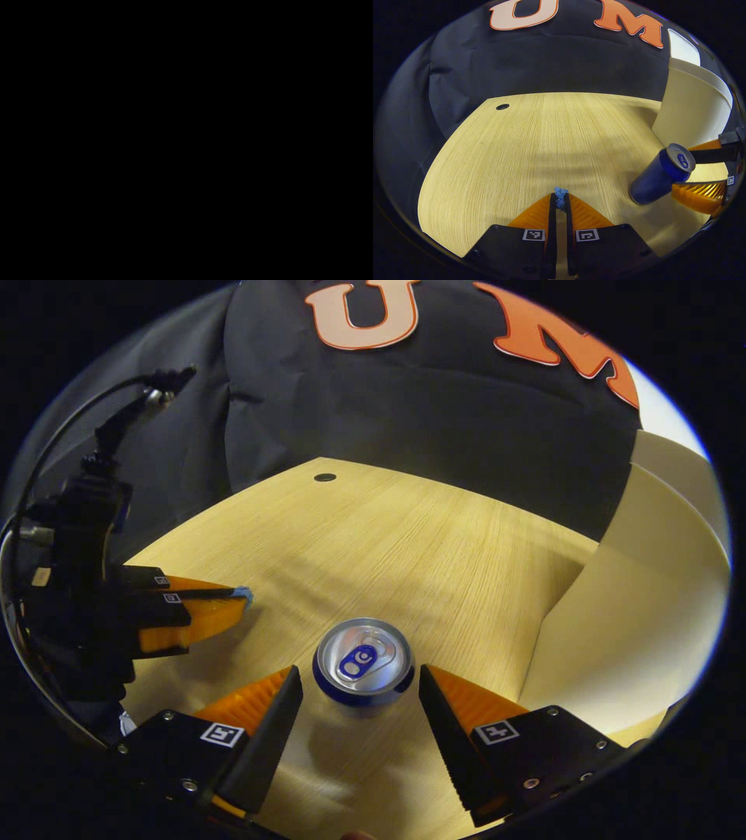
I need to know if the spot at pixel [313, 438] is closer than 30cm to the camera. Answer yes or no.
No
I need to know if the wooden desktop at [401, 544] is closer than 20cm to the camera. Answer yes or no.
No
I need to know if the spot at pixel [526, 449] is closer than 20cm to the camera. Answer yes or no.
No
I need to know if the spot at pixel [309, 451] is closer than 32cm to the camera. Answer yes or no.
No
